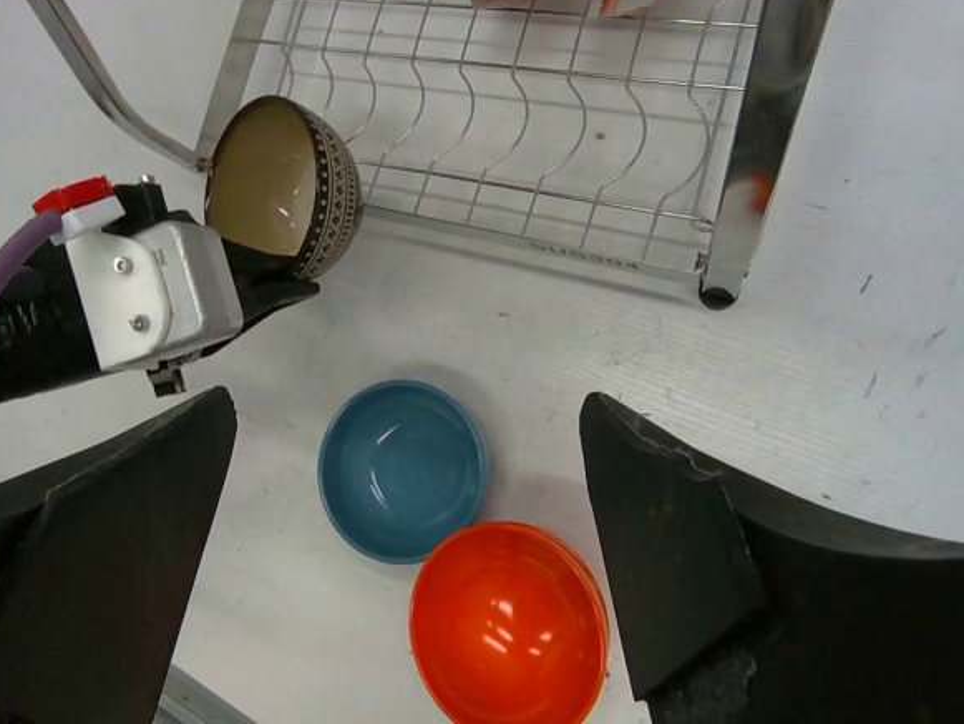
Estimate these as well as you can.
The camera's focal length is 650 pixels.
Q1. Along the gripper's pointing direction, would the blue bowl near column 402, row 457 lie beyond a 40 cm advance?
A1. no

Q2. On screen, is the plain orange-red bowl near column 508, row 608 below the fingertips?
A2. yes

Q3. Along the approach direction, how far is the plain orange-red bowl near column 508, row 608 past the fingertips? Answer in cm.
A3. 3.1

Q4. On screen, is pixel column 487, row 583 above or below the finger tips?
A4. below

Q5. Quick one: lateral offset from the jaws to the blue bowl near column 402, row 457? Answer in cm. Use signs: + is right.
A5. -1.7

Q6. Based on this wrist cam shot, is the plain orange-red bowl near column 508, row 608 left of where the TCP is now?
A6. no

